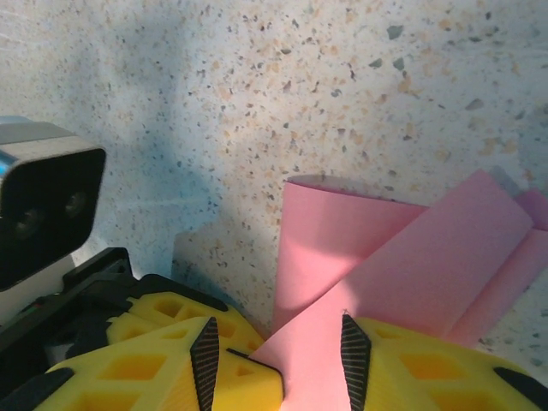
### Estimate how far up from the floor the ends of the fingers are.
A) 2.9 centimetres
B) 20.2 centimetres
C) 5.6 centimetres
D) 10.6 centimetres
A

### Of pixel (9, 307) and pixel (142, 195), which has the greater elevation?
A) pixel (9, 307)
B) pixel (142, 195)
A

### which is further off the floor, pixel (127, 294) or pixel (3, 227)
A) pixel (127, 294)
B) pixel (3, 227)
B

